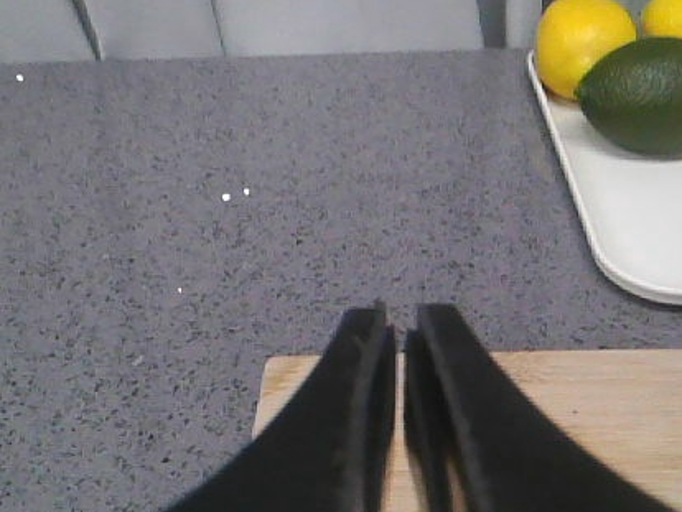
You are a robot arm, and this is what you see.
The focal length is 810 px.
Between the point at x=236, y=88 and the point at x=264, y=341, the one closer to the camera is the point at x=264, y=341.
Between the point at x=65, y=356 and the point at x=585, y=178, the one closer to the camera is the point at x=65, y=356.
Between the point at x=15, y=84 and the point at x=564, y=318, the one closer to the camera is the point at x=564, y=318.
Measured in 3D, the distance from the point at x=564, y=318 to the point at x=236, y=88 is 298 millimetres.
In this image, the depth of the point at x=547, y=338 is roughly 350 millimetres.
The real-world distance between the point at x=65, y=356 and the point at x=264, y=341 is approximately 85 millimetres.
